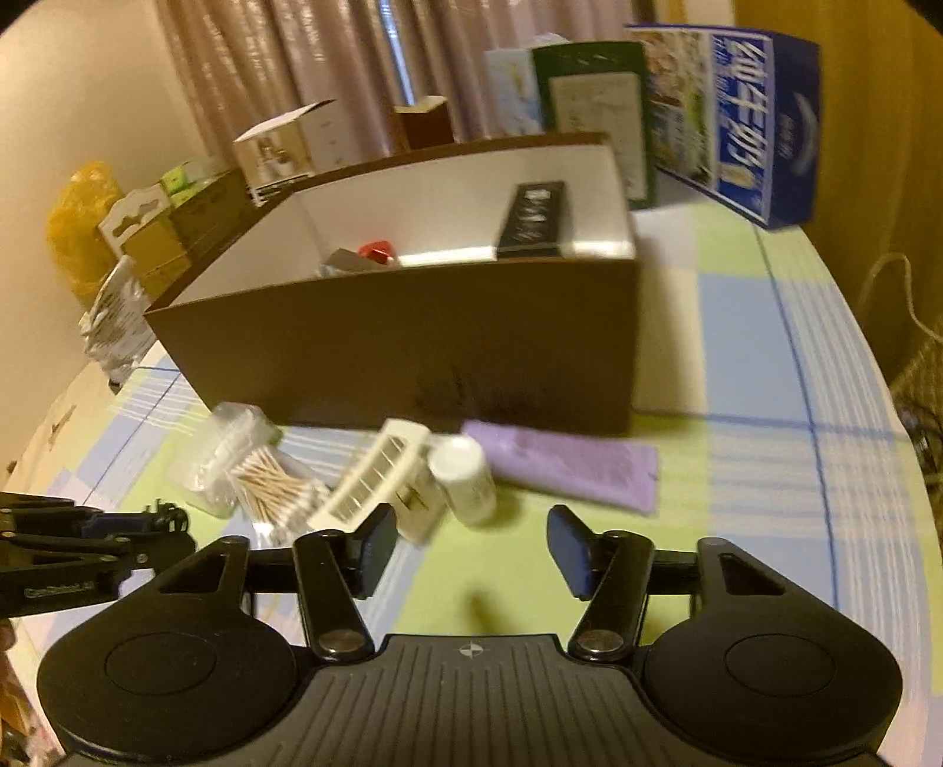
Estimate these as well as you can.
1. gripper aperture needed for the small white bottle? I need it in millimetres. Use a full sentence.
Edge to edge, the small white bottle spans 23mm.
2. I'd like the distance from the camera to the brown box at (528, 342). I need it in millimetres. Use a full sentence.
The depth at the brown box at (528, 342) is 211mm.
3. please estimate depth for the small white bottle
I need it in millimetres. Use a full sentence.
Measured from the camera, the small white bottle is 207mm away.
